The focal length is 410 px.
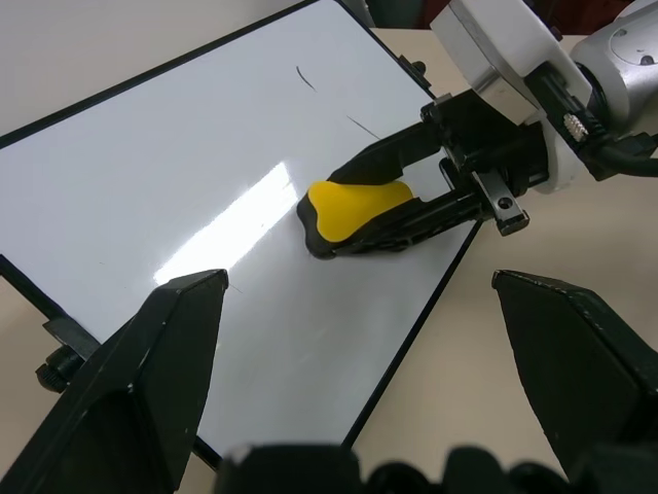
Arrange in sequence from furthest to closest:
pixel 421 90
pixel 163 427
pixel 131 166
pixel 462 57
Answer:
pixel 421 90 → pixel 131 166 → pixel 462 57 → pixel 163 427

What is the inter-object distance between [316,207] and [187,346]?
0.504 feet

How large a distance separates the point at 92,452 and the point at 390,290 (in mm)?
196

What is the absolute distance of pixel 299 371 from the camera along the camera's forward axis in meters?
0.204

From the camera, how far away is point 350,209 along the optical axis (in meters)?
0.226

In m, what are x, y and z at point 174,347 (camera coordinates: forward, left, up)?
(0.070, 0.027, -0.017)

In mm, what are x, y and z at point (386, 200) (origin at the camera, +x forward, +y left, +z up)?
(234, -33, 28)

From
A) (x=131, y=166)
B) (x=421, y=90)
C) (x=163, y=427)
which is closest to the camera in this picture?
(x=163, y=427)

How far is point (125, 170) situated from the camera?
0.208 metres

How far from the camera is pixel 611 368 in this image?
64 mm

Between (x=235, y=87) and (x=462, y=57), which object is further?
(x=235, y=87)

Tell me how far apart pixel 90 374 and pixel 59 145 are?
0.600 ft

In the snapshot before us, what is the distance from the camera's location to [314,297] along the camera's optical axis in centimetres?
22.0

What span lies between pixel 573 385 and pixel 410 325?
0.166 metres

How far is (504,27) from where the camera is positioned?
5.14 inches

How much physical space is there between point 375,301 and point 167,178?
13.4 cm

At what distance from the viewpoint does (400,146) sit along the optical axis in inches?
8.58

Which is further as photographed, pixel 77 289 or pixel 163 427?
pixel 77 289

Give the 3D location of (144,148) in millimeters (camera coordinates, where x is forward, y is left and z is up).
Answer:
(219, 100, 55)

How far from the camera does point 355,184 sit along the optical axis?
23.3 centimetres

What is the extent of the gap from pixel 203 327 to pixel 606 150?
14.4 cm

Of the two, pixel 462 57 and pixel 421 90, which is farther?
pixel 421 90

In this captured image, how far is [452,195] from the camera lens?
0.203 m
